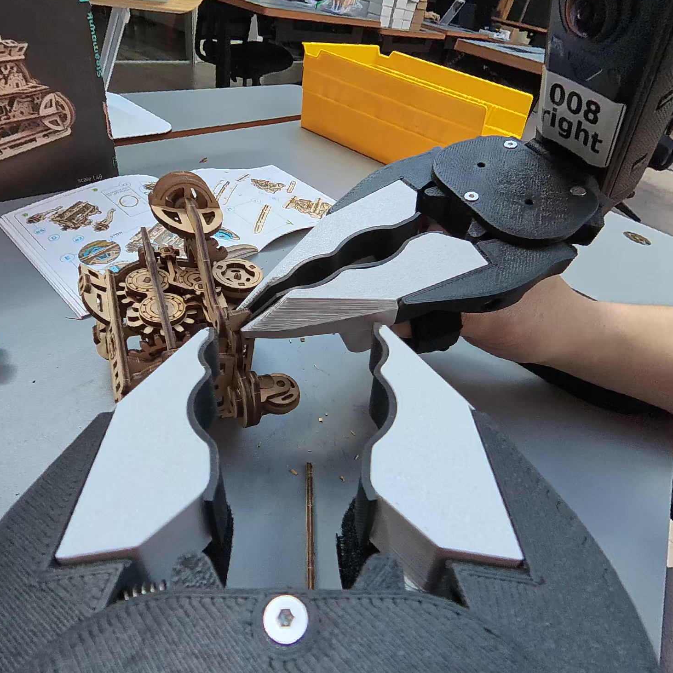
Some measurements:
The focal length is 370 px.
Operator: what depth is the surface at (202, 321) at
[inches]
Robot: 6.4
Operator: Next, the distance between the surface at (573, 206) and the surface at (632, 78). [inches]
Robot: 1.7
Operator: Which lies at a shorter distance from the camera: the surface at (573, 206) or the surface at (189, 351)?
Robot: surface at (189, 351)
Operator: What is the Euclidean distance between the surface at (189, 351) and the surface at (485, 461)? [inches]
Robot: 3.4
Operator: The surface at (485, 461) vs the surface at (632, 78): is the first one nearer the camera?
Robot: yes
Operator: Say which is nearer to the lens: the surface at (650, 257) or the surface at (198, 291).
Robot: surface at (198, 291)
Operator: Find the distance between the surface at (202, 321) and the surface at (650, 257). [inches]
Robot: 23.3
